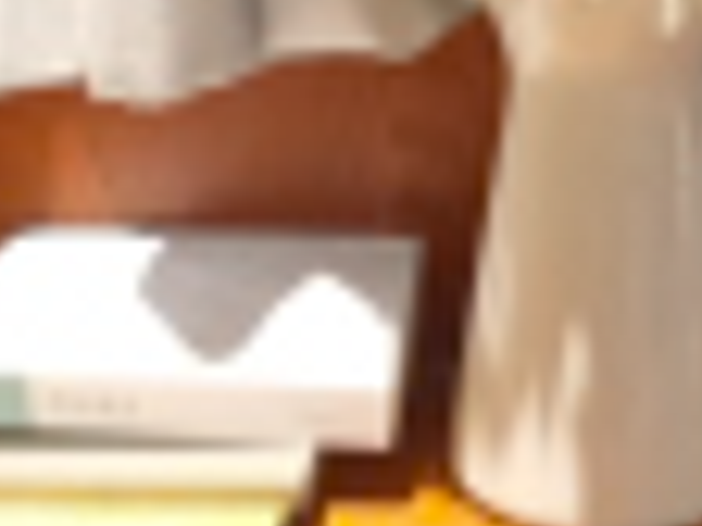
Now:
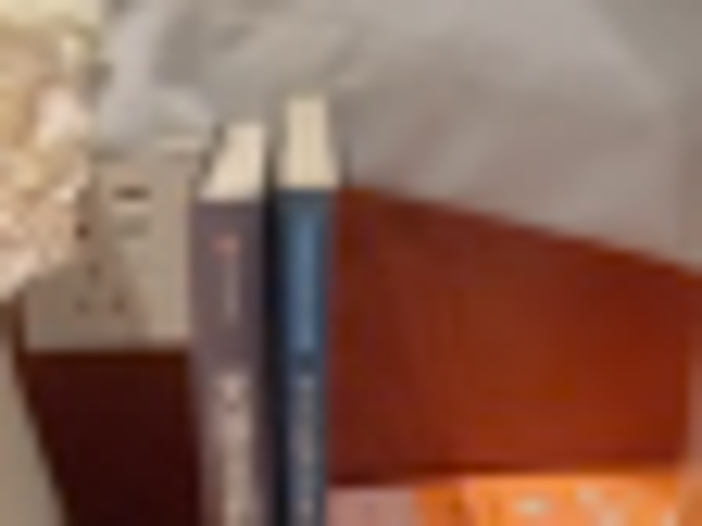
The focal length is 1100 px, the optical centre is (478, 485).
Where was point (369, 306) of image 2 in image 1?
out of view
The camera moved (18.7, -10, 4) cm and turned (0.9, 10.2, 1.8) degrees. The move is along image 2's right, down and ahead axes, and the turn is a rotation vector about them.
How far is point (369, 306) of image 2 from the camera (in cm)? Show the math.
Same point in image 1: out of view, so can't triangulate
Depth by eye ≈ 50.3 cm
